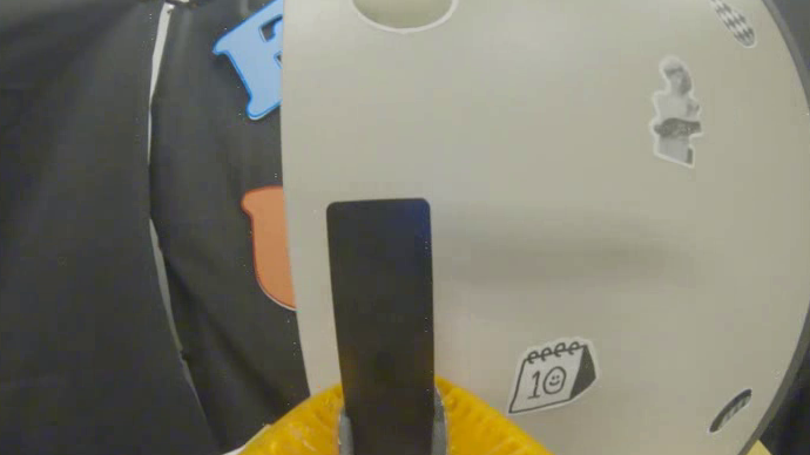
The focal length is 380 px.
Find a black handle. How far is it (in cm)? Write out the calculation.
Position in the image: (384, 334)
Edges: (338, 354), (433, 350)
Size in pixels = √((433 - 338)² + (354 - 350)²) = 95 px
Real size ≈ 3.0 cm
Distance from the camera = focal length × real size / size in pixels = 380 × 3.0 / 95 = 12.0 cm
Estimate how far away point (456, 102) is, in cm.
13.7
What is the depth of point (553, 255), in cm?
14.1
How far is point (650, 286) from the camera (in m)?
0.14
